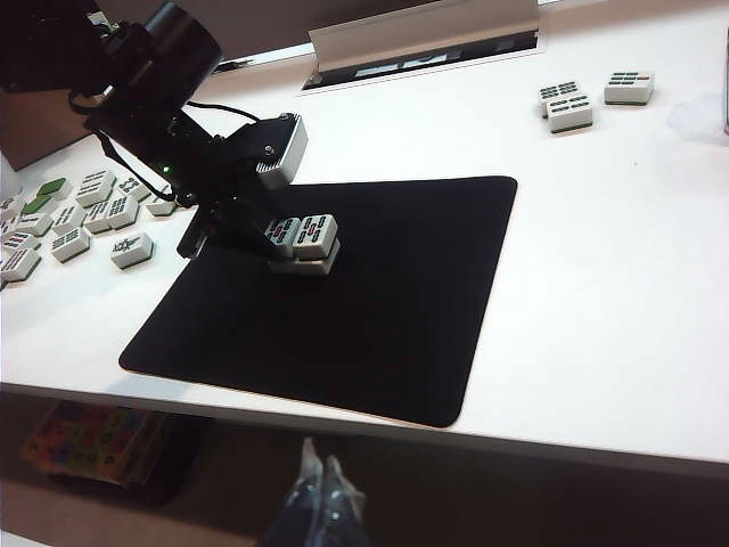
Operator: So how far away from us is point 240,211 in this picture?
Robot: 0.479 m
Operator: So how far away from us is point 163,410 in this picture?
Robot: 0.503 m
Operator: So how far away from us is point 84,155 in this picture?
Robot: 0.968 m
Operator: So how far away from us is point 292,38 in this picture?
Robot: 0.949 m
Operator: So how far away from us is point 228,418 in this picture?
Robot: 0.473 m
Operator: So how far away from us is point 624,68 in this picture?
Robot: 0.619 m
